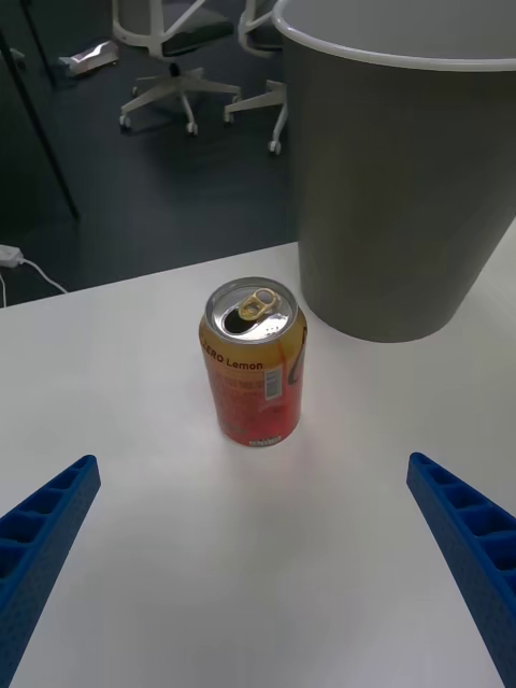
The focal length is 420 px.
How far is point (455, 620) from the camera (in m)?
0.26
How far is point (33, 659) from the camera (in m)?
0.25
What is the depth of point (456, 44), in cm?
33.9
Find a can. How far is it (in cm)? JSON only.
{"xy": [253, 345], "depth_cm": 23.1}
